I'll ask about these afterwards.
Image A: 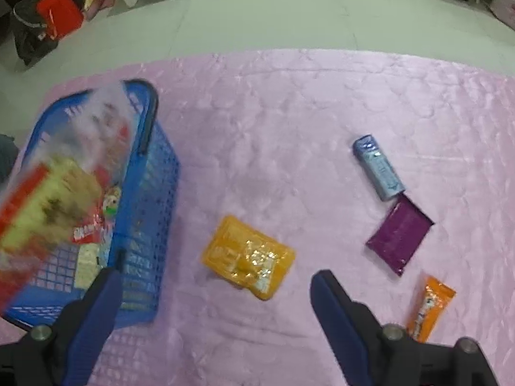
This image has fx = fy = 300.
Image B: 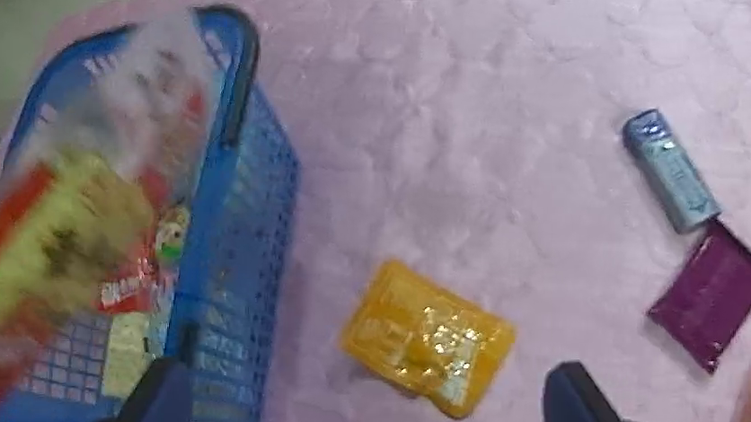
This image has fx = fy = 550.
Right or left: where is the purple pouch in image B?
right
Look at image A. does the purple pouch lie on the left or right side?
right
